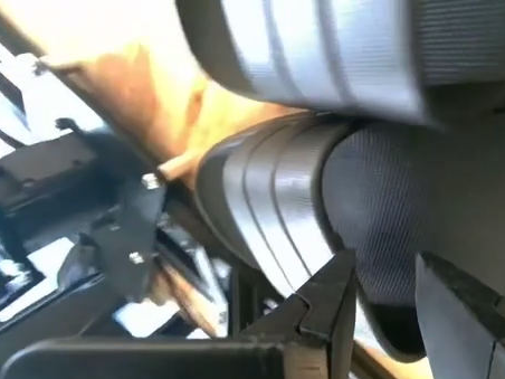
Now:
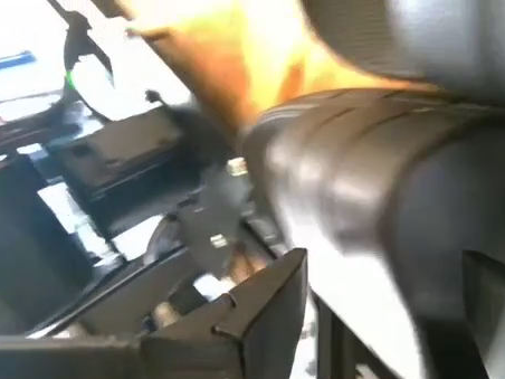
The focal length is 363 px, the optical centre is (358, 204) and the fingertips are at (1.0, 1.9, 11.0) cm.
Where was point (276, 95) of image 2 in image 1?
[183, 121]
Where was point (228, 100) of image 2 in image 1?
[140, 126]
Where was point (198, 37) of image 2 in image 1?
[108, 71]
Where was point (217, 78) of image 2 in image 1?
[129, 108]
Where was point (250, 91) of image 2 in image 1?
[159, 118]
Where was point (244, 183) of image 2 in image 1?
[159, 195]
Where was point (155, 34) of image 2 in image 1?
[67, 68]
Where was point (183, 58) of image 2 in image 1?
[96, 90]
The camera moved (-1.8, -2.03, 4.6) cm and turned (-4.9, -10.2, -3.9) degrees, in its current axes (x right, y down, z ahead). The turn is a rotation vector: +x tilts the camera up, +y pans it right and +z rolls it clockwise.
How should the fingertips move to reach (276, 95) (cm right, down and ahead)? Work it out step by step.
In image 1: (183, 121)
Lens distortion: small, but there's too little parallax to triangulate reliably
Estimated depth ≈ 18.2 cm
Right of the camera = (x - centre x) · depth / focal length = (276 - 358) · 18.2 / 363 = -4.1 cm
Down from the camera = (y - centre y) · depth / focal length = (95 - 204) · 18.2 / 363 = -5.5 cm
Offset = (right, down, depth) - fingertips = (-4.1, -5.5, 18.2) - (1.0, 1.9, 11.0) = (-5.1, -7.4, 7.2) cm
Between the fingers? no
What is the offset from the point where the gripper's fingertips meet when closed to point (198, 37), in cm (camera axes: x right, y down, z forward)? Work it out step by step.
In image 1: (108, 71)
Lens distortion: small
With the camera's turn undone = (108, 71) rotated by (4.9, 10.2, 3.9) degrees = (197, 36)
Parallax in x = 197 - 198 = -1 px, too small to triangulate
Estimated depth ≈ 19.5 cm
Right of the camera ≈ -8.7 cm
Down from the camera ≈ -9.1 cm
Offset = (right, down, depth) - fingertips = (-8.7, -9.1, 19.5) - (1.0, 1.9, 11.0) = (-9.7, -11.0, 8.5) cm
Between the fingers? no
